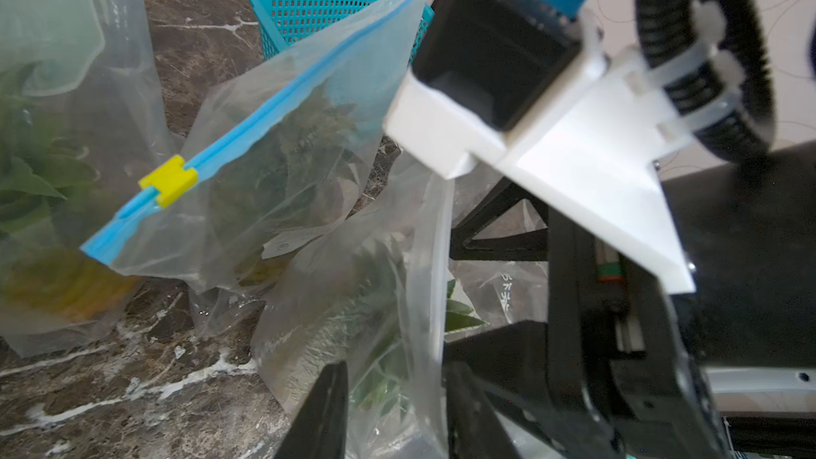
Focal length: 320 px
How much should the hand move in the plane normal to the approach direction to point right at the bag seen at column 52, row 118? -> Left: 19.0 cm, then up: 4.6 cm.
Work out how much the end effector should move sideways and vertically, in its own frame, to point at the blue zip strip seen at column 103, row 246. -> Left: 8.1 cm, then up: 3.7 cm.
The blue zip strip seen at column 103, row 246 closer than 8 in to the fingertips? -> Yes.
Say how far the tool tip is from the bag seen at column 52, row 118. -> 22.8 cm.
